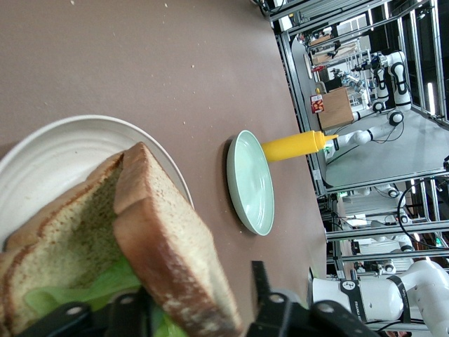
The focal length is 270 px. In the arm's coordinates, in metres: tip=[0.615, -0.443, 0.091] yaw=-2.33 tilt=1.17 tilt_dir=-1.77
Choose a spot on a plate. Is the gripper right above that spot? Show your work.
Plate: pixel (250, 184)
Spot straight below the gripper: (92, 279)
Error right in the image ≈ 0.328 m
Error up in the image ≈ 0.190 m
Image right, in the arm's axes = (cos(yaw), sin(yaw)) = (cos(-2.33), sin(-2.33)) = (-0.688, -0.725)
Image up, in the arm's axes = (-sin(yaw), cos(yaw)) = (0.725, -0.688)
Move = error right × image right + error up × image up = 0.328 × (-0.688, -0.725) + 0.190 × (0.725, -0.688) = (-0.088, -0.369) m
Goal = tip + move = (0.615, -0.443) + (-0.088, -0.369) = (0.527, -0.812) m
Length of the move = √((-0.088)² + (-0.369)²) = 0.379 m
Lined up (within 0.02 m)? 0.379 ≥ 0.02, so no
